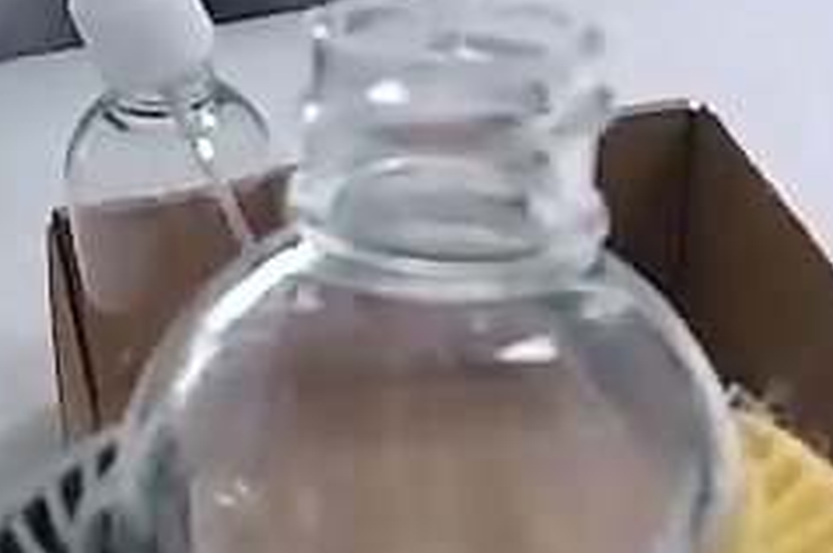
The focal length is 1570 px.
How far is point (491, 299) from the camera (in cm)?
10.0
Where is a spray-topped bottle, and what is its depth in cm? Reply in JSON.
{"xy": [169, 131], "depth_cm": 31.2}
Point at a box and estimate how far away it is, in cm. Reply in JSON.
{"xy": [698, 218], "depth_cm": 39.2}
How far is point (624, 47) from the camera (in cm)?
51.0
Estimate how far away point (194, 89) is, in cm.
30.8
